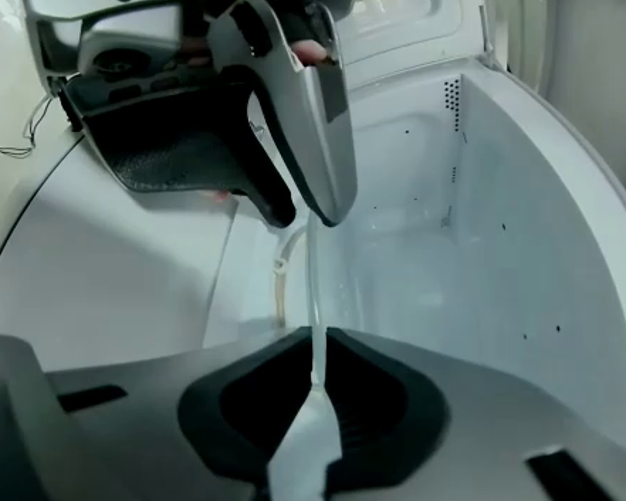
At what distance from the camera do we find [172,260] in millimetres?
134

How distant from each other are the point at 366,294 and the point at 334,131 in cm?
28.5

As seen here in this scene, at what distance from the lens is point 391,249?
347 mm

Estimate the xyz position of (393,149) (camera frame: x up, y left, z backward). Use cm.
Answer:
(10.9, -8.9, -21.0)

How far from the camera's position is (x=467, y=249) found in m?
0.25

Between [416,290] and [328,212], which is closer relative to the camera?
[328,212]

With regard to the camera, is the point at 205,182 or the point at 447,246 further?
the point at 447,246

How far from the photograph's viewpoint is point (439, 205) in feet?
0.91

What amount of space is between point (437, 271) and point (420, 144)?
0.19 meters

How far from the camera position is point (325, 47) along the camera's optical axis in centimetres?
8.3

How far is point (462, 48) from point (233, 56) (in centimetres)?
17.6

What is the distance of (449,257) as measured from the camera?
295 mm

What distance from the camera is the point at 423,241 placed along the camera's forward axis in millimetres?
324

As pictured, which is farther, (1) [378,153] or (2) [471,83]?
(1) [378,153]

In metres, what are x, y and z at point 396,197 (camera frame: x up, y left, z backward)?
(0.073, -0.119, -0.285)

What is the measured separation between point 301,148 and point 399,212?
0.845ft

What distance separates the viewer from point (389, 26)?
0.11 meters
